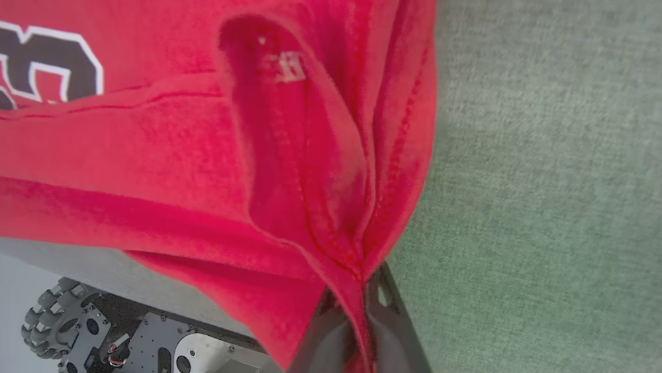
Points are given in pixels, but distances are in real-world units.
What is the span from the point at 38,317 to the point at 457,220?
54.1cm

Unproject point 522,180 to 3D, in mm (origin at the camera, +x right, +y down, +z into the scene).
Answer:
(57, -2, 93)

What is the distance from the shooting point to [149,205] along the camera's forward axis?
13.5 centimetres

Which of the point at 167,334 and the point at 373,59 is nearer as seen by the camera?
the point at 373,59

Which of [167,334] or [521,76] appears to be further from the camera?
[167,334]

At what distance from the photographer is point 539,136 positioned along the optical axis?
89 mm

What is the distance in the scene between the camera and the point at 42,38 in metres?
0.128

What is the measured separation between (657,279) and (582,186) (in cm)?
3.6

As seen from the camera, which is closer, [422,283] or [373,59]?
[373,59]

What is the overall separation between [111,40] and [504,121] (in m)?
0.134

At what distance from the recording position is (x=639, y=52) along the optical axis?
0.256 ft

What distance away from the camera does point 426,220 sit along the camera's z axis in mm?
104

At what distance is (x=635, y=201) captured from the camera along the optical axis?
0.274 ft

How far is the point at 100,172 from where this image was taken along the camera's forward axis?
135 mm

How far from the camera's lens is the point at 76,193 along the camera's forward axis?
0.487ft

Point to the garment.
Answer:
(185, 167)

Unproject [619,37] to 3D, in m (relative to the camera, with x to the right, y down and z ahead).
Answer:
(0.075, -0.039, 0.079)

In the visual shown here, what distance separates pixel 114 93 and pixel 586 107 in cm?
15.4
